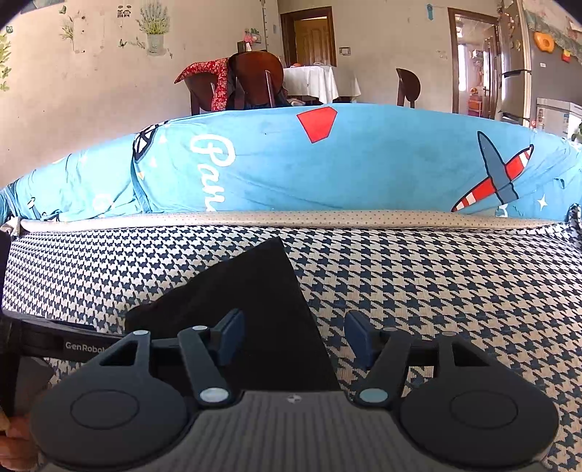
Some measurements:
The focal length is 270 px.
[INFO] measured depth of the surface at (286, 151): 0.394 meters
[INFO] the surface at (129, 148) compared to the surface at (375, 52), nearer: the surface at (129, 148)
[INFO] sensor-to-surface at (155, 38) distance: 1.252 meters
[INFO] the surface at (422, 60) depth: 2.735 meters
